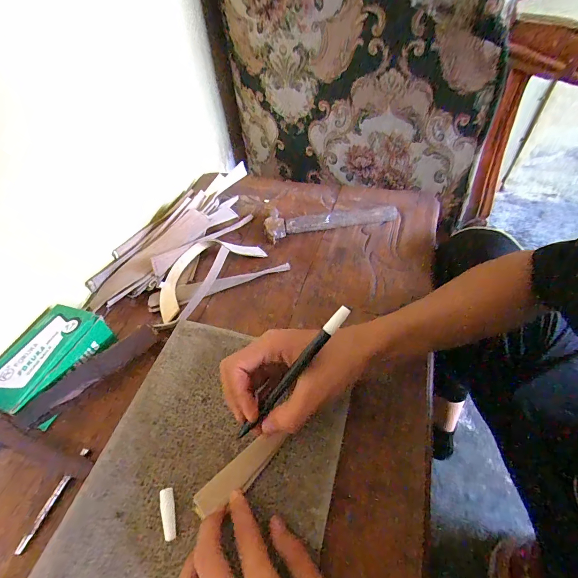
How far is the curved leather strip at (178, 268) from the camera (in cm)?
47.3
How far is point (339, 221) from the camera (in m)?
0.526
